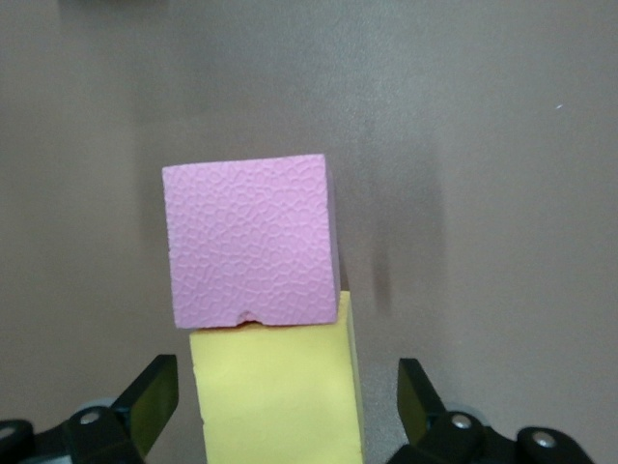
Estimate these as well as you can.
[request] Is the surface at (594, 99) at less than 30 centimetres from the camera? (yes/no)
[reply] Yes
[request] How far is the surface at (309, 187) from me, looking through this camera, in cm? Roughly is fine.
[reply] Seen from the camera, the surface at (309, 187) lies at a depth of 13 centimetres.
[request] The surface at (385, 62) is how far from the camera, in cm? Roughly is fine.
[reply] From where the picture was taken, the surface at (385, 62) is about 18 centimetres away.
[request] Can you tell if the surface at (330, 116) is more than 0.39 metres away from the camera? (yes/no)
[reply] No
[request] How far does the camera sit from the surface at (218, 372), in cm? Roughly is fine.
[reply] The z-distance from the camera to the surface at (218, 372) is 14 centimetres.
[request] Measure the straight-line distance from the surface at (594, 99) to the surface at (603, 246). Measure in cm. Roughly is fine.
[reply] Straight-line distance, the surface at (594, 99) to the surface at (603, 246): 7 centimetres.
